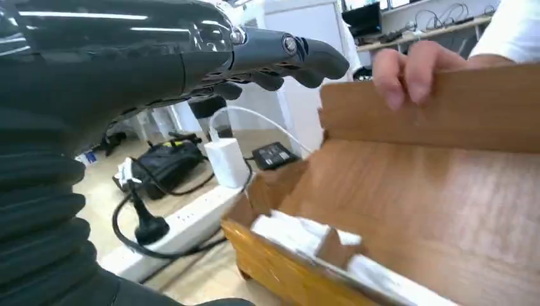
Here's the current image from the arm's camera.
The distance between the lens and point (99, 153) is 1.052 metres.
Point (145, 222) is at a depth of 0.300 metres.
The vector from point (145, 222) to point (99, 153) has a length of 0.929 metres.
